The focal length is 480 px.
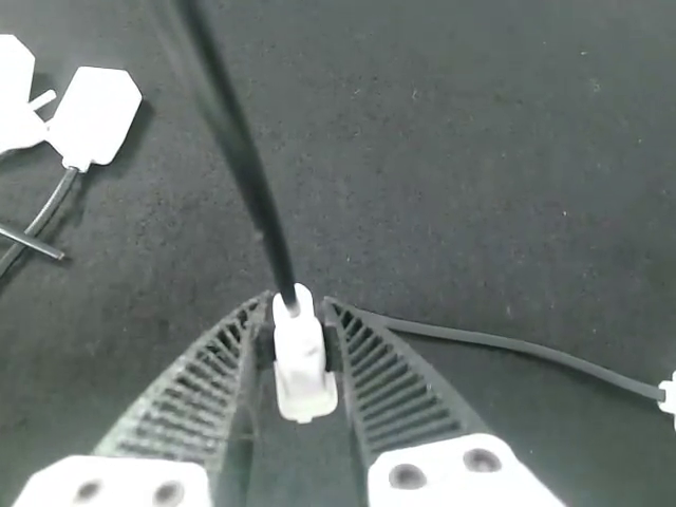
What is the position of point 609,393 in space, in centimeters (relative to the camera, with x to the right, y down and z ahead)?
(11.3, 6.0, 19.6)

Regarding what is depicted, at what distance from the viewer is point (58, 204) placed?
9.39 inches

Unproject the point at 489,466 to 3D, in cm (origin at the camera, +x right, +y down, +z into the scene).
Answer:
(2.6, 3.6, 7.8)

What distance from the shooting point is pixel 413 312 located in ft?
0.695

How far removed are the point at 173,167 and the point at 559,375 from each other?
205 millimetres

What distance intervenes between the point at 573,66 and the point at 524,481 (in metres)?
0.262

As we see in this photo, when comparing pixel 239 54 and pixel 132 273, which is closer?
pixel 132 273

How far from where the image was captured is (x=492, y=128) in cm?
25.4

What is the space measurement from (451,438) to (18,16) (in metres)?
0.356

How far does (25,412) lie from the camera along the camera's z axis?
0.649 feet

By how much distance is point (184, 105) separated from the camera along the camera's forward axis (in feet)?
0.872

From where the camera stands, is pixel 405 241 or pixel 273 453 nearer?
pixel 273 453

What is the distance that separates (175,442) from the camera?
3.30 inches

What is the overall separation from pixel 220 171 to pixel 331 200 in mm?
60

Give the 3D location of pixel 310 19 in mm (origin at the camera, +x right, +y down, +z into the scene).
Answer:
(-13, -137, 292)

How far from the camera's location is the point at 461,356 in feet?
0.666

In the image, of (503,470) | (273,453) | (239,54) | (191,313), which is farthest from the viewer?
(239,54)

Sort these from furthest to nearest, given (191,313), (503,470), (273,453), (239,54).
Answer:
(239,54) → (191,313) → (273,453) → (503,470)

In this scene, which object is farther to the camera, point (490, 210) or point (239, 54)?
point (239, 54)

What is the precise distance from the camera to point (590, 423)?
191mm

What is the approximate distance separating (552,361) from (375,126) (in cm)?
14.3

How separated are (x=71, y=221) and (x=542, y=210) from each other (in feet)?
0.750

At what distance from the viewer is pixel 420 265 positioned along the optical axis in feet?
0.725
